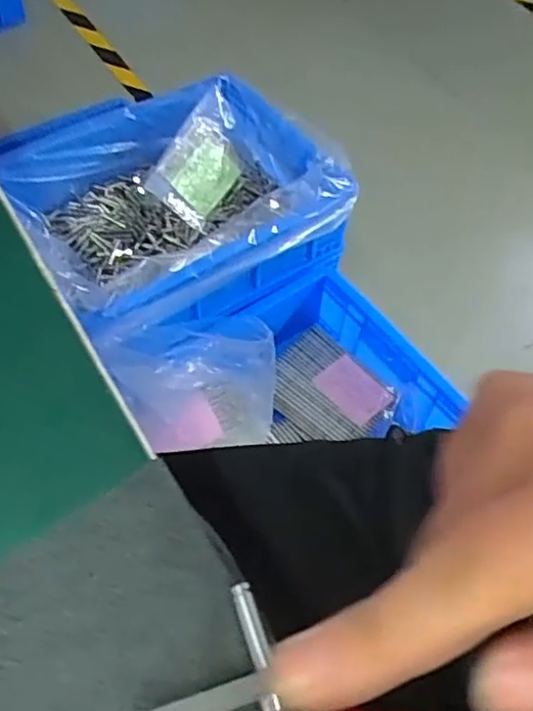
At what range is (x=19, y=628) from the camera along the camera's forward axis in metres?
0.139

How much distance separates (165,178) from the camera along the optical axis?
2.729 ft

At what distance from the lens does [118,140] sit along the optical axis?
0.866 m

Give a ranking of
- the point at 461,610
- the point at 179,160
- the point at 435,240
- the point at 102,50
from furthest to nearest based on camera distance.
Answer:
the point at 435,240 → the point at 102,50 → the point at 179,160 → the point at 461,610

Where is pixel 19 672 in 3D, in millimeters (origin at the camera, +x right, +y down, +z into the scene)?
(-51, 66, 135)

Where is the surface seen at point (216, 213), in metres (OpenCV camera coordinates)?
(-0.066, -0.188, 0.877)

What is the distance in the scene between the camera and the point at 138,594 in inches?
5.68

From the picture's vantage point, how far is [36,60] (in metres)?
1.387

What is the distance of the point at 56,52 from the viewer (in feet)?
4.432

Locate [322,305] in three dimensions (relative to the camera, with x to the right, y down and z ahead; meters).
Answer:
(0.078, -0.069, 0.908)

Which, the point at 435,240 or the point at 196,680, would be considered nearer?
the point at 196,680

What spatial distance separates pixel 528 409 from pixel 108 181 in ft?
2.776

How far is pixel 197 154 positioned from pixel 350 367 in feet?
1.117

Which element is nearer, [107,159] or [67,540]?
[67,540]

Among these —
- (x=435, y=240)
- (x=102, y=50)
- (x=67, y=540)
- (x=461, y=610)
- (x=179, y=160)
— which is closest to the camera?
(x=461, y=610)

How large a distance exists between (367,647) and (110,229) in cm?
80.4

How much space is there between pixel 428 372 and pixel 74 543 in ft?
2.288

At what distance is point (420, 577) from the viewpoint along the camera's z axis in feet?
0.423

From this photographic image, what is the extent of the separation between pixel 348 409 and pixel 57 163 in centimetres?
48.4

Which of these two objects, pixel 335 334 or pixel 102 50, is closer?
pixel 335 334

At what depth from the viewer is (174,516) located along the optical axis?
15.4 centimetres

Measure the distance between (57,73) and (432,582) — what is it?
4.860 feet

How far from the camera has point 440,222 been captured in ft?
5.958
